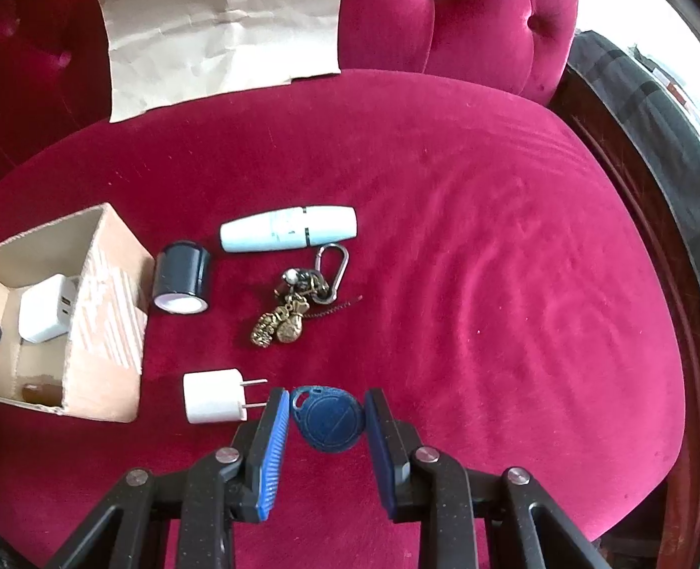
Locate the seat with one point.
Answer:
[458, 221]

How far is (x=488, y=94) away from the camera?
13.57 inches

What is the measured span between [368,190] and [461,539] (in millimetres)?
225

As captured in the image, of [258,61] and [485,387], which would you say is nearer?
[485,387]

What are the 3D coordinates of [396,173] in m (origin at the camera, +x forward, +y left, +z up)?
(0.242, -0.039, 0.093)

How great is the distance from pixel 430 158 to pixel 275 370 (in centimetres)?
21.8

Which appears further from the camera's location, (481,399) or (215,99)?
(215,99)

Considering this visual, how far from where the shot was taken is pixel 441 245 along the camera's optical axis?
21.6cm

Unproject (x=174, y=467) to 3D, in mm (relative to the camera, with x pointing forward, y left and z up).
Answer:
(135, 103, -106)

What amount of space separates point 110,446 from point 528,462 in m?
0.280

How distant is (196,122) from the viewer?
263mm

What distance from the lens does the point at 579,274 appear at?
0.747 ft

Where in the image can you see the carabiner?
(333, 266)

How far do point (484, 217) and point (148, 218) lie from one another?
10.79 inches

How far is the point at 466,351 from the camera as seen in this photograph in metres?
0.186

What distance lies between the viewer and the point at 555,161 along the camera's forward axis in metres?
0.291

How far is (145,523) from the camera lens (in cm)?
4.2

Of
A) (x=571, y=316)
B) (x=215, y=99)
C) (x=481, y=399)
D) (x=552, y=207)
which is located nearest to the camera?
(x=481, y=399)

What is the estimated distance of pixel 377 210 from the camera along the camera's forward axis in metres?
0.223
